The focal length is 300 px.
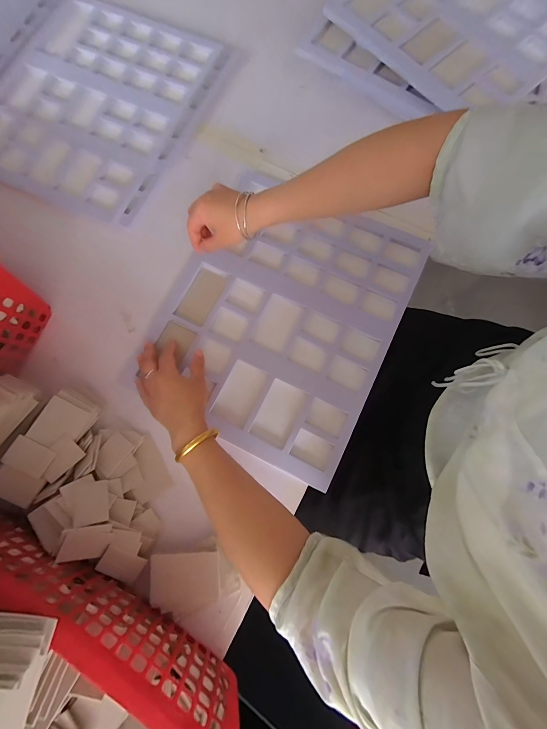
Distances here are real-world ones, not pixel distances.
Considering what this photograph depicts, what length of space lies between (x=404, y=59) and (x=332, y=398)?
0.542 metres

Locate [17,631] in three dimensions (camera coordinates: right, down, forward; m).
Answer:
(-0.202, 0.210, 0.237)

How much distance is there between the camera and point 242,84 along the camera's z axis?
57.0 centimetres

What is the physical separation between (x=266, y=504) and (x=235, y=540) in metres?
0.047

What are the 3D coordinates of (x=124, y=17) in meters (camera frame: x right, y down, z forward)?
(-0.291, -0.677, 0.586)

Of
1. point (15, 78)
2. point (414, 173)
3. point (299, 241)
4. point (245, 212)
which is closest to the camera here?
point (414, 173)

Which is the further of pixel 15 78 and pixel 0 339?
pixel 15 78

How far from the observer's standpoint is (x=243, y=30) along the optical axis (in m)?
0.824

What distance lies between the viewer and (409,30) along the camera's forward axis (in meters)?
0.498

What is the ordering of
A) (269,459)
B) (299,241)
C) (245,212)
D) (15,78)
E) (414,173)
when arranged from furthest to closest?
(15,78) → (299,241) → (269,459) → (245,212) → (414,173)

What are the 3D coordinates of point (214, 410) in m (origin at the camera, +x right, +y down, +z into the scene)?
(-0.087, 0.067, 0.439)

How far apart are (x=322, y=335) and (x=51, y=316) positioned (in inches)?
17.08

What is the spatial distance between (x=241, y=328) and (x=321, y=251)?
19.0cm

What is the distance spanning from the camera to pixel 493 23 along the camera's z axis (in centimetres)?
48.0

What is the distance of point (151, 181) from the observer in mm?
538

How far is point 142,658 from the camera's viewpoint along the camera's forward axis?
0.978 feet

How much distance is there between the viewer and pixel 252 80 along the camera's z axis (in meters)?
0.564

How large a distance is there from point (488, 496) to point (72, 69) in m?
0.911

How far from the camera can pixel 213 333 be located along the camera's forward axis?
47.5 centimetres

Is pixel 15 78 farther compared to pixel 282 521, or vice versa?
pixel 15 78

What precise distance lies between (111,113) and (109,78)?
0.075m

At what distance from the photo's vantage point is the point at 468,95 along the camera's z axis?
0.468m

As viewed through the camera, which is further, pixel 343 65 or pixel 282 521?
pixel 343 65
